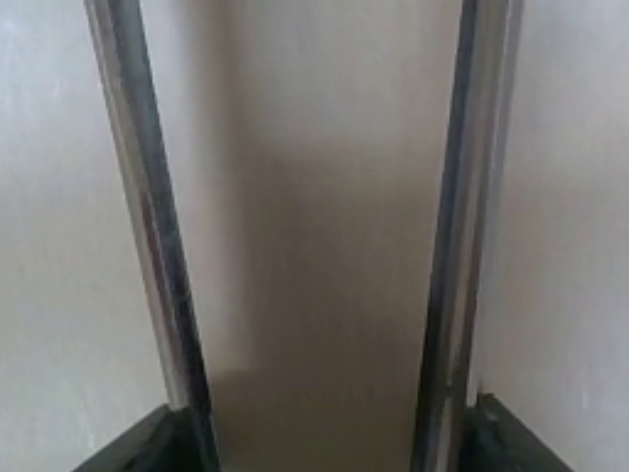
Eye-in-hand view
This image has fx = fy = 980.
distance camera to the point at (89,170):
14 centimetres.
lens-to-point at (168,33) distance:
14 centimetres.
sensor-to-point at (620,251) distance:
14 centimetres.
sensor-to-point at (141,315) distance:
15 centimetres.
the point at (300,360) ↔ the point at (148,205) distance:
3 centimetres.
the point at (148,205) distance from lens:
14 centimetres.
the point at (300,360) depth (from camera):
15 centimetres.
